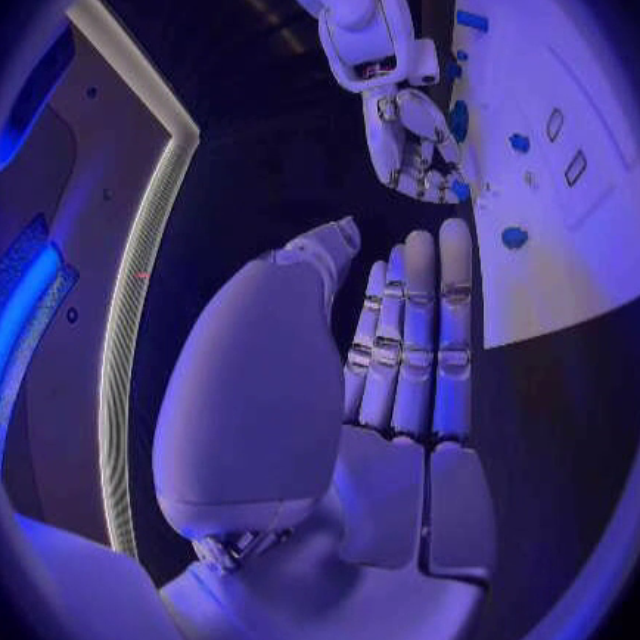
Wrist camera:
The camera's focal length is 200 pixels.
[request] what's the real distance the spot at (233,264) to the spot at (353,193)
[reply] approx. 585 mm
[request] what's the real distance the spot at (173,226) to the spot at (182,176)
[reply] approx. 423 mm
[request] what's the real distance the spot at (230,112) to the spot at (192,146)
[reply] approx. 409 mm
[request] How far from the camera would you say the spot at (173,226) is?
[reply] approx. 1099 mm
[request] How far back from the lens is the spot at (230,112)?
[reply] approx. 1205 mm
